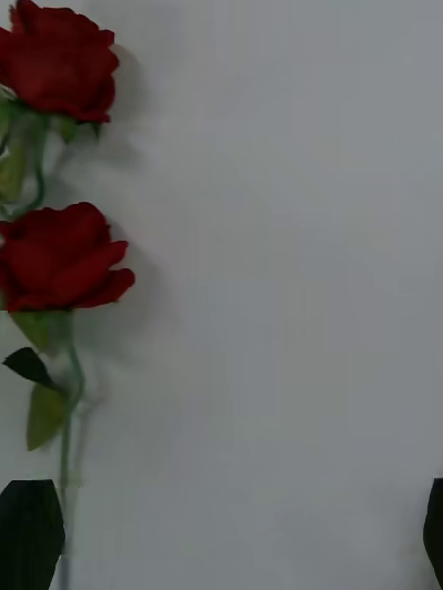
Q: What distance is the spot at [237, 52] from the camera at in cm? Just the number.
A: 28.0
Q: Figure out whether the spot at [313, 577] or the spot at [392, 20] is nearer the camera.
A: spot at [392, 20]
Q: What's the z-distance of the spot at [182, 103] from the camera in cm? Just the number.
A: 29.3
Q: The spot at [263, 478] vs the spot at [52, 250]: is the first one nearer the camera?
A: No
